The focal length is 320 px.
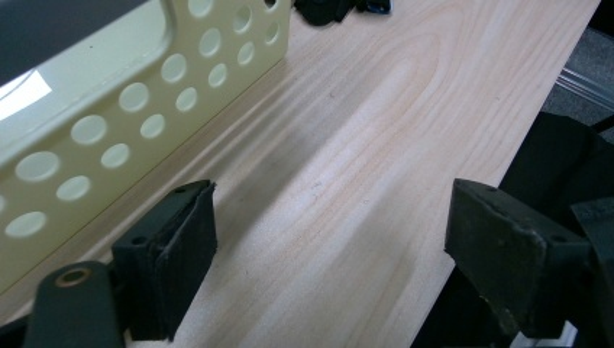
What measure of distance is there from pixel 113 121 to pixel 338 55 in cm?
10.5

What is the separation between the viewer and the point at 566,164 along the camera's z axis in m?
0.255

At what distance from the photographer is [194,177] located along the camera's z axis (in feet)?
0.400

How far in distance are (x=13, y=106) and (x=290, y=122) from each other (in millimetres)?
115

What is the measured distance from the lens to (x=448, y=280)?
0.369 feet

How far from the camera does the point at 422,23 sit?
16.8cm

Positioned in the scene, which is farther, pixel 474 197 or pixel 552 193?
pixel 552 193

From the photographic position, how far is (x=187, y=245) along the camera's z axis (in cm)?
7.4

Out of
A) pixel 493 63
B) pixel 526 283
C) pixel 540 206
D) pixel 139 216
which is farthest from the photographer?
pixel 540 206

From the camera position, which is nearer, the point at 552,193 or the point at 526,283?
the point at 526,283

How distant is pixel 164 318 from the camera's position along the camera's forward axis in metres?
0.064

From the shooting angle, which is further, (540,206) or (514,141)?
(540,206)

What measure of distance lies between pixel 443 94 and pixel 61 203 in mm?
156

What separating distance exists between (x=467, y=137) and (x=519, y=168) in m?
0.148

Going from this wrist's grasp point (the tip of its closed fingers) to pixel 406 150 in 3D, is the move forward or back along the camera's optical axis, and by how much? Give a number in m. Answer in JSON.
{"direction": "forward", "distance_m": 0.020}

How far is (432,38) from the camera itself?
6.45 inches

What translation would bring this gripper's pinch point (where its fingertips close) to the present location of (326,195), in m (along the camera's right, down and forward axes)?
(-0.002, 0.001, 0.009)

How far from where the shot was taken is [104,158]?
97 millimetres

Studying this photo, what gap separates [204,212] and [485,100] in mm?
137

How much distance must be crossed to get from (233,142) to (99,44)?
0.086m

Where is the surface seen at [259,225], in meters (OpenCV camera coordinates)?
(-0.017, 0.019, 0.115)

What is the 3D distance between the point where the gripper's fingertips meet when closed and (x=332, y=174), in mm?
15

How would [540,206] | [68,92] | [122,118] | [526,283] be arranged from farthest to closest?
1. [540,206]
2. [68,92]
3. [122,118]
4. [526,283]

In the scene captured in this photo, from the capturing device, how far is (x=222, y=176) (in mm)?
123

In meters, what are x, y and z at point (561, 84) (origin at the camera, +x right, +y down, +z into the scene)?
(0.868, -0.305, 1.065)

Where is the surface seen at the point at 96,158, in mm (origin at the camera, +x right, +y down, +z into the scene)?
(-64, -5, 95)

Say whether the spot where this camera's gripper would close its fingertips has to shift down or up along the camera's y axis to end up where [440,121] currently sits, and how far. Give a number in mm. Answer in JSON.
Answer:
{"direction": "up", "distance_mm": 31}
